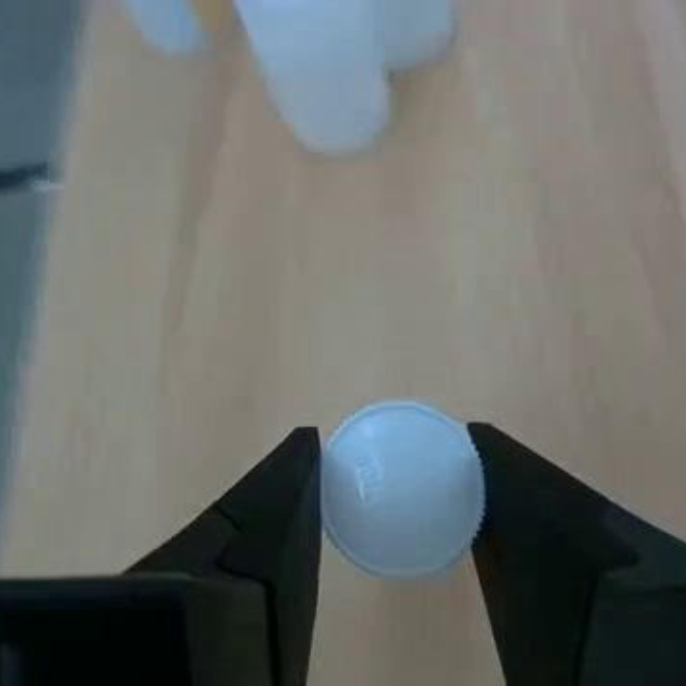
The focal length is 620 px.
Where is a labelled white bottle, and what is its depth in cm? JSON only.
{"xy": [313, 37], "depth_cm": 15.9}
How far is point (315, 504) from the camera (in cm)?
8.5
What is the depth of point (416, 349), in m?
0.166
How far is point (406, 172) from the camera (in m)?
0.183
